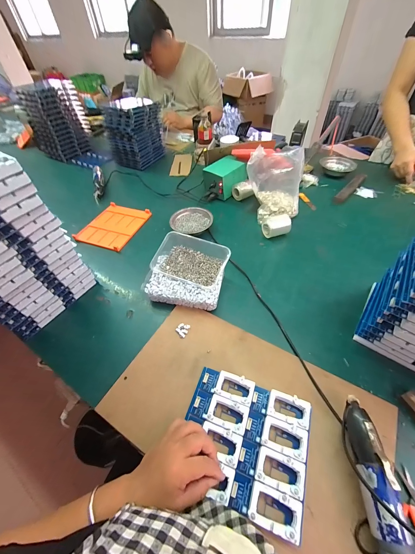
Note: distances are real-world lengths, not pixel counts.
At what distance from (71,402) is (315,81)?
234.6 centimetres

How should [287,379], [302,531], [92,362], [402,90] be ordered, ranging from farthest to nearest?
[402,90] → [92,362] → [287,379] → [302,531]

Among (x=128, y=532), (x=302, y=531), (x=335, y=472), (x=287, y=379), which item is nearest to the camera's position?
(x=128, y=532)

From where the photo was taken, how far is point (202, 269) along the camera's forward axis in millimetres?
525

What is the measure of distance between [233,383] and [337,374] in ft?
0.63

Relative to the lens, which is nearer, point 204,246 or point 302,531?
point 302,531

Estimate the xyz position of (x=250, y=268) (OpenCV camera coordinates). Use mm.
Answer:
(110, -22, 570)

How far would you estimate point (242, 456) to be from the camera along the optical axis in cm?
33.1

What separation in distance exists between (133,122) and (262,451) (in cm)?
105.5

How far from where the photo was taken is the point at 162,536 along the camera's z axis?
0.677 ft

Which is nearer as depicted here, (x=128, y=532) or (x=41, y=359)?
(x=128, y=532)

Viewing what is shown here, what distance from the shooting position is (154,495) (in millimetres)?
273

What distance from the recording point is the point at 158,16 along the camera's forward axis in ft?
3.22

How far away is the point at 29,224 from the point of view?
380 mm

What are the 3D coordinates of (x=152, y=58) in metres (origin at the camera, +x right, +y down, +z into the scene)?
(-0.266, -1.058, 1.082)

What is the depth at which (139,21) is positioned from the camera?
1.02m

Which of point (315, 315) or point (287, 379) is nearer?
point (287, 379)

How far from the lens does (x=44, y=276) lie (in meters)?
0.46

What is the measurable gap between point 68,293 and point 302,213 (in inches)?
27.48

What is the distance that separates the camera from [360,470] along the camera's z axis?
294 mm

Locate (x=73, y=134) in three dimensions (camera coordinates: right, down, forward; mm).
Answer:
(-630, -670, 1051)

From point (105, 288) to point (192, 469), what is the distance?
16.84 inches

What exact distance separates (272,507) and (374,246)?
589 millimetres
